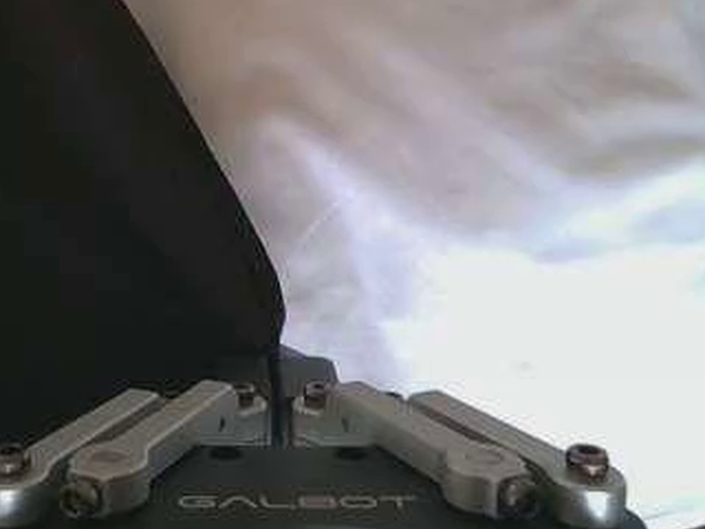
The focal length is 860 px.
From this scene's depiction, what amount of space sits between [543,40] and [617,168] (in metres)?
0.05

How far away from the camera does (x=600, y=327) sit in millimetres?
284

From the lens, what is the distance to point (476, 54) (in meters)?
0.29

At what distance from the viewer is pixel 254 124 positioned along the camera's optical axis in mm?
274

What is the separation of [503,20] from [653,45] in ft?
0.16

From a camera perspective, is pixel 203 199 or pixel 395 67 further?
pixel 395 67

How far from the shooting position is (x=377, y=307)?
273mm

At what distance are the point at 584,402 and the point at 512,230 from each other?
6.1cm

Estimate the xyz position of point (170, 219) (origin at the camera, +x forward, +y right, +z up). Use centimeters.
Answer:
(24.3, -5.2, 1.3)

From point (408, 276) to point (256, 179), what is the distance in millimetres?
56

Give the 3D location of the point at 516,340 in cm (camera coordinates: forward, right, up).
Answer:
(28.0, 4.9, -2.3)

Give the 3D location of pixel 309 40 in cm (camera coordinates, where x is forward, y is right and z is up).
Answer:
(28.4, -1.4, 7.5)

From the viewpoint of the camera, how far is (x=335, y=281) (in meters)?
0.27

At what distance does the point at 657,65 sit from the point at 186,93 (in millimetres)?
155

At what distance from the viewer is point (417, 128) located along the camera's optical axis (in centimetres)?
27.9

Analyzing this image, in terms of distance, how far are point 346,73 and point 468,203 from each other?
0.06 metres

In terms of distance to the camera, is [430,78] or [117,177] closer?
[117,177]

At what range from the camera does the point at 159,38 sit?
11.29 inches

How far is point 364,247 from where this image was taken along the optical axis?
0.27m

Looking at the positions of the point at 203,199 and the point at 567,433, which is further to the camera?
the point at 567,433

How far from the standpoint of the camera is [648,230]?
28.3 cm
